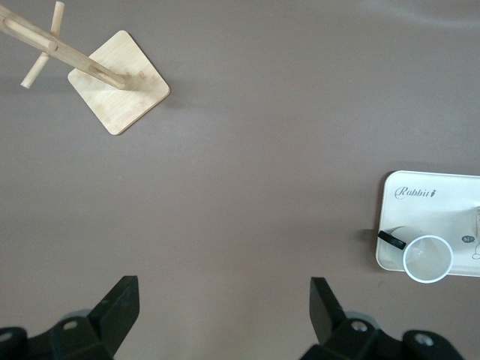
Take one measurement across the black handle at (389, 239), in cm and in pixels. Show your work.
Actual span ≈ 5.4 cm
Edges: (379, 233), (404, 247)
Span in pixels = sqrt((404 - 379)^2 + (247 - 233)^2) = 29 px
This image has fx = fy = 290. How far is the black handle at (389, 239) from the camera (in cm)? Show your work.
Depth = focal length * actual span / span in pixels = 290 * 5.4 / 29 = 54.0 cm
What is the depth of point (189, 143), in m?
0.63
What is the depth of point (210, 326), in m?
0.67
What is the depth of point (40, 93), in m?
0.63
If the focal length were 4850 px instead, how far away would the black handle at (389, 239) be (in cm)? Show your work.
Depth = focal length * actual span / span in pixels = 4850 * 5.4 / 29 = 903.1 cm
